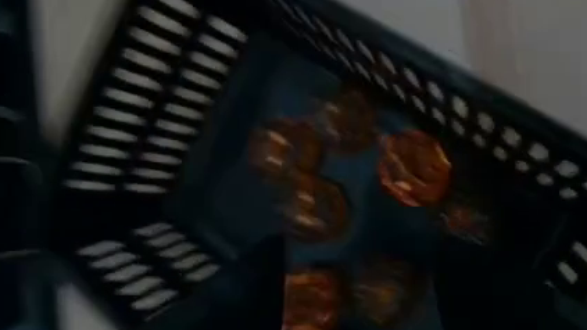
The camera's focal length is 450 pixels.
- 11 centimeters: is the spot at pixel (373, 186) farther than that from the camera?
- yes
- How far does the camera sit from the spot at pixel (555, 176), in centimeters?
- Close to 11.1 centimeters.
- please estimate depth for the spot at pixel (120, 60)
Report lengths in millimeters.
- That's 142 millimeters.
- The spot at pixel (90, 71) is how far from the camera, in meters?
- It's roughly 0.140 meters from the lens.
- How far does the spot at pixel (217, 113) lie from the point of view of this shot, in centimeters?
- 17.4 centimeters, roughly.
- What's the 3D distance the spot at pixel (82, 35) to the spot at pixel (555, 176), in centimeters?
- 19.7 centimeters or so.
